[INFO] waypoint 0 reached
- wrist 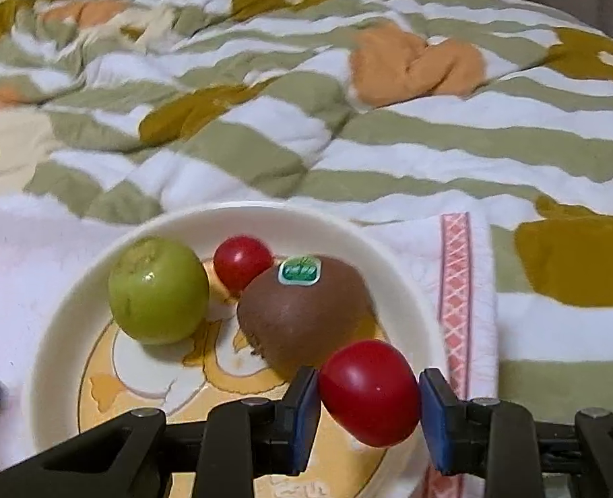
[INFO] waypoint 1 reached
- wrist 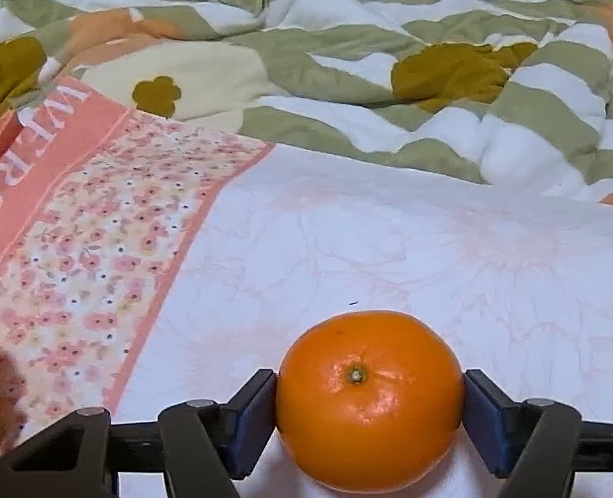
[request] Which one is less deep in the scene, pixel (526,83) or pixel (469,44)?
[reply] Pixel (526,83)
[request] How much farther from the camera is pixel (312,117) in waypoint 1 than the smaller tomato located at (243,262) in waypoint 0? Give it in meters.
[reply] 0.319 m
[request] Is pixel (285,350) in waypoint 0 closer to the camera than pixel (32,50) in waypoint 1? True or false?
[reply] True
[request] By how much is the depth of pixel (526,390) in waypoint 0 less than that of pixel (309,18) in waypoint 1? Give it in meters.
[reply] 0.356 m
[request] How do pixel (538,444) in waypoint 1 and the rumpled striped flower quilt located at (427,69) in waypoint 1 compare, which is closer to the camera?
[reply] Pixel (538,444) in waypoint 1
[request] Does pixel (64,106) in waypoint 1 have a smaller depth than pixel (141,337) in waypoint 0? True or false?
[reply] False
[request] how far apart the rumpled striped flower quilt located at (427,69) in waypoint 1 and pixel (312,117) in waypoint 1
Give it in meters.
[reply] 0.160 m
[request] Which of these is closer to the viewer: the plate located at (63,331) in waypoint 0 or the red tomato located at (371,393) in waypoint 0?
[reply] The red tomato
